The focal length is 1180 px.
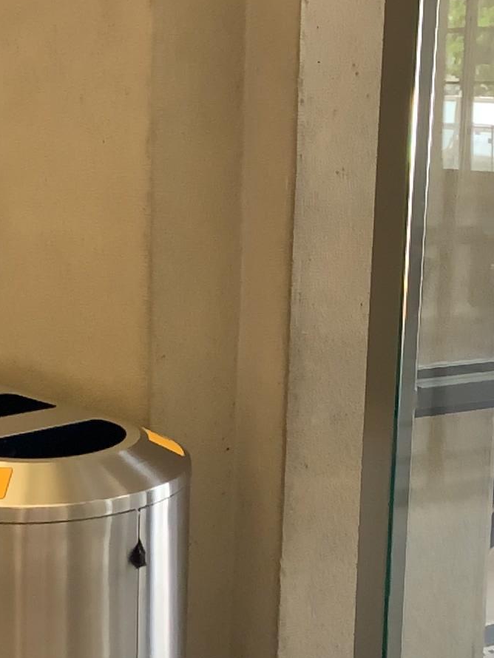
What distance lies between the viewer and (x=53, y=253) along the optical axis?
2480mm

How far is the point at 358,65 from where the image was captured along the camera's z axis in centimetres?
217

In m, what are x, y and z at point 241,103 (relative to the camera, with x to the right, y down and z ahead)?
(-0.01, -0.43, 2.29)

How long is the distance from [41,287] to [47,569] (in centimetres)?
88

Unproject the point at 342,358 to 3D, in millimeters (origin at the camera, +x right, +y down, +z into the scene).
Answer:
(183, 58, 2283)

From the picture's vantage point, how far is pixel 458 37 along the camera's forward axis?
231 cm

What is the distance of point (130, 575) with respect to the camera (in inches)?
74.4

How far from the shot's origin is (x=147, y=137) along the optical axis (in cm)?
224

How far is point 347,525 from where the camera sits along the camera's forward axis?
233 centimetres

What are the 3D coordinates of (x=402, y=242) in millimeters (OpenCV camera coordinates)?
(226, -126, 1716)

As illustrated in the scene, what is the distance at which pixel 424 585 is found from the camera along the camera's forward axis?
248cm

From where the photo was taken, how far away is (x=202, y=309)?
2.34 m

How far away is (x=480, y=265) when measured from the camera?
2.44 meters
